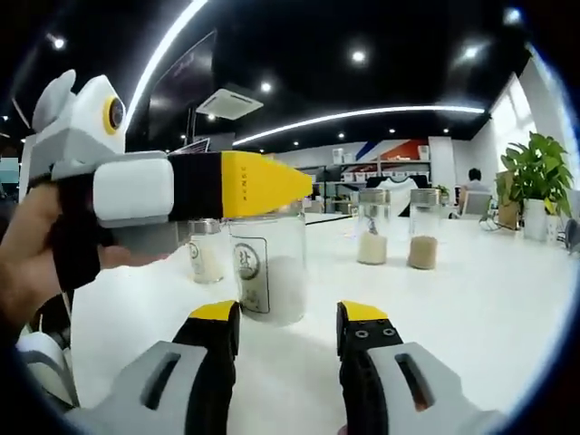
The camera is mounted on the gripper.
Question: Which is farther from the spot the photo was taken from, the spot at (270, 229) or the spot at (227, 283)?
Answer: the spot at (227, 283)

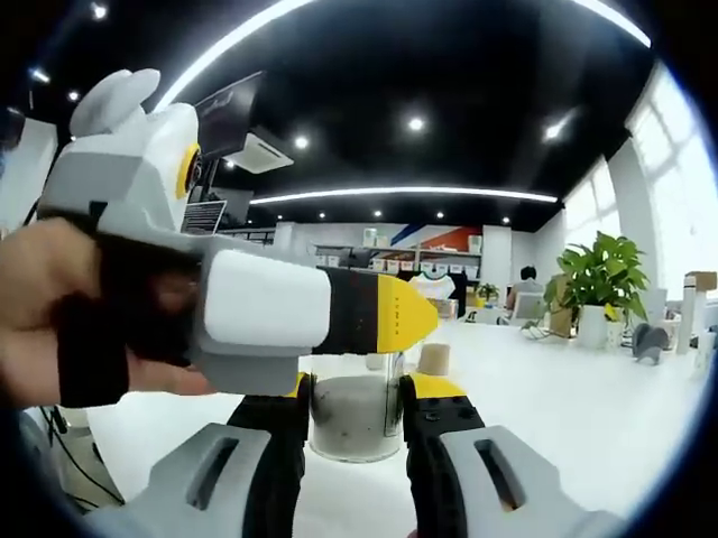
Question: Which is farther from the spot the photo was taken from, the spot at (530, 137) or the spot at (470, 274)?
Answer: the spot at (470, 274)

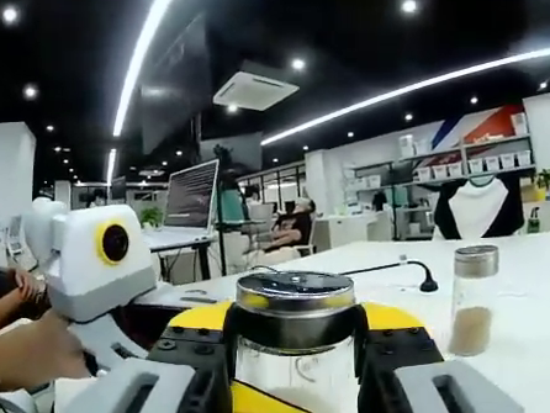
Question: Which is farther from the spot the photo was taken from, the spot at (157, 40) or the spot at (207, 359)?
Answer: the spot at (157, 40)

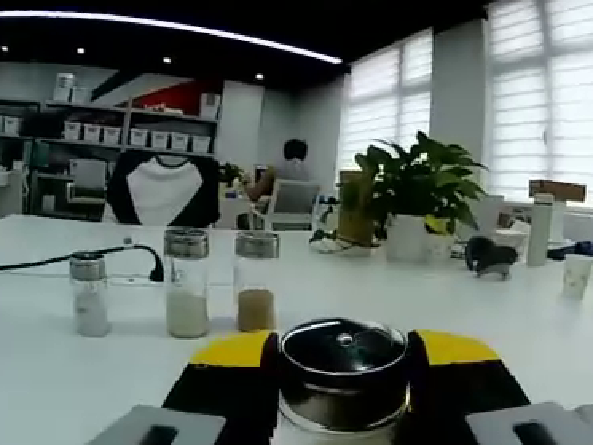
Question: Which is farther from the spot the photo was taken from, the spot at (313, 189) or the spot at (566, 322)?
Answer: the spot at (313, 189)

